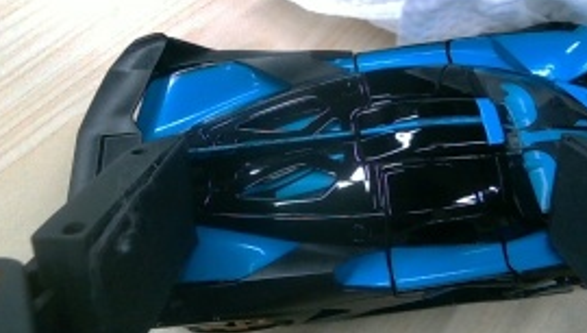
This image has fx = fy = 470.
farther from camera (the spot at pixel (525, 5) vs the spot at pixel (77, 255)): the spot at pixel (525, 5)
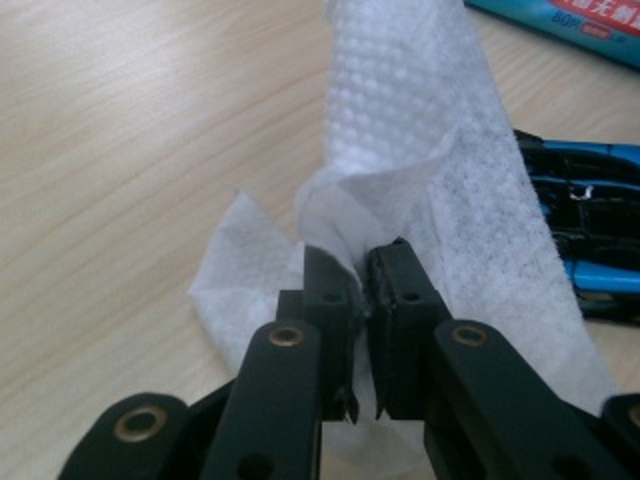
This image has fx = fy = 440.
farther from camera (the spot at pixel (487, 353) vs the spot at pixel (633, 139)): the spot at pixel (633, 139)
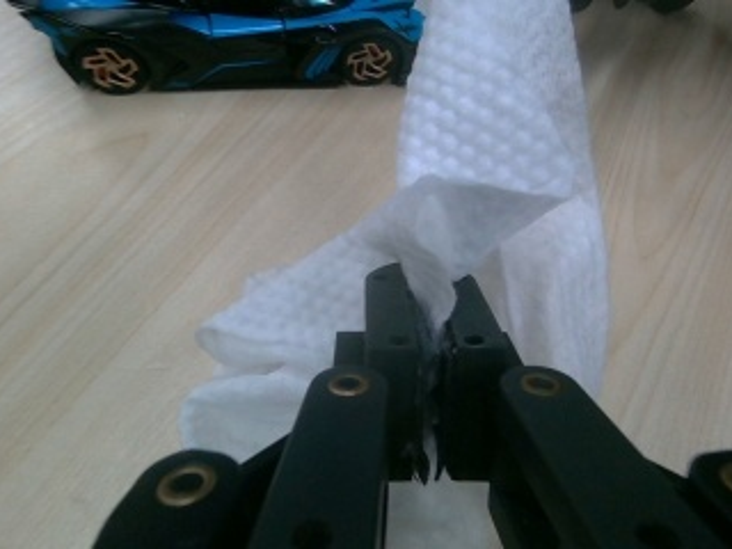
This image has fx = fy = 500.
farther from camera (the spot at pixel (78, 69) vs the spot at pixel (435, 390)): the spot at pixel (78, 69)
